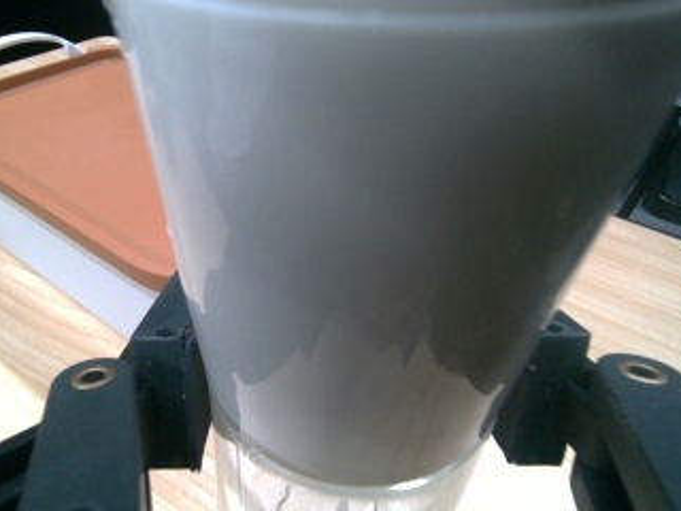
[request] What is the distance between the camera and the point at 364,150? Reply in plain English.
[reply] Maybe 4.1 cm.
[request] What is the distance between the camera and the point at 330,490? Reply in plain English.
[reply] Maybe 7.7 cm.
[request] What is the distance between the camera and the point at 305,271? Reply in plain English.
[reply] Maybe 4.9 cm.
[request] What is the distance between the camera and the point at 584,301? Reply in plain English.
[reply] Maybe 36.9 cm.
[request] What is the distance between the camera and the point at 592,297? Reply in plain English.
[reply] Maybe 37.4 cm.
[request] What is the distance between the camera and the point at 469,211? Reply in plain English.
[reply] Maybe 4.5 cm.
